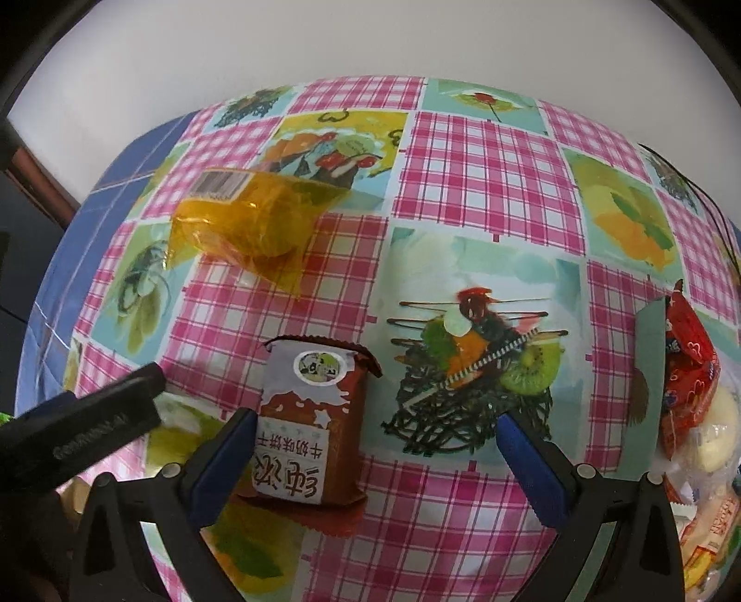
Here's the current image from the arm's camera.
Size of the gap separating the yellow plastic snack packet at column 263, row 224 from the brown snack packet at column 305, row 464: 34 millimetres
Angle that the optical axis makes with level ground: 67 degrees
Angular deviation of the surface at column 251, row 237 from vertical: 26 degrees
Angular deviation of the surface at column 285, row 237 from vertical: 14 degrees
